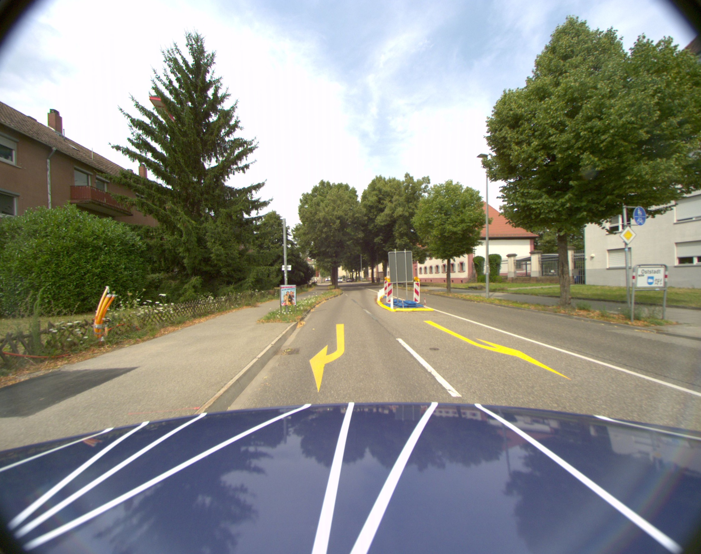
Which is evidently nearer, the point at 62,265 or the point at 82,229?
the point at 62,265

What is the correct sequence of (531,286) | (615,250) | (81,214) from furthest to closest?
(531,286) → (615,250) → (81,214)

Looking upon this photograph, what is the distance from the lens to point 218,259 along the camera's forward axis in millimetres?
14773

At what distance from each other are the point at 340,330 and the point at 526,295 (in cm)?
1447

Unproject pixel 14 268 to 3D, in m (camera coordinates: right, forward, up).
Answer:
(-12.79, 9.34, 0.41)

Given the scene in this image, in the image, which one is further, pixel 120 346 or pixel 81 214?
pixel 81 214

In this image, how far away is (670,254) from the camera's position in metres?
15.7

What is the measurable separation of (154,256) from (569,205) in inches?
762

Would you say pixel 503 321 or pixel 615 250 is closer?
pixel 503 321

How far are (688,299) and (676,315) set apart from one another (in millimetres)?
5146

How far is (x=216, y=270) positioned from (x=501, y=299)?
17805 mm

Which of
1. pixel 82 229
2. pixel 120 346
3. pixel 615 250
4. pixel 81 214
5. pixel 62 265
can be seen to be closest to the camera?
pixel 120 346

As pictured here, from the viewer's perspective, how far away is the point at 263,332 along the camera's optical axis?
7.36 meters

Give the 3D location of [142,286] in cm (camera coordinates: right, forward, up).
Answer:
(-1111, 1304, -36)

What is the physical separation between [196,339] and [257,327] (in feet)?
6.00

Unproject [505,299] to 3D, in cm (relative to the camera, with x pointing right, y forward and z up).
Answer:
(958, 1533, -120)

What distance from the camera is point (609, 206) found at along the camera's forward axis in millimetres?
8247

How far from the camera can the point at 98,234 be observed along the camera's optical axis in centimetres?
1121

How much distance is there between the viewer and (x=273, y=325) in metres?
8.43

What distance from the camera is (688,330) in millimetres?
6720

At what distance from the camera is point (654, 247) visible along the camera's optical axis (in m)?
16.5

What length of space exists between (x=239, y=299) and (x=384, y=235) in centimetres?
2740

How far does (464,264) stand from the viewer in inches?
1564
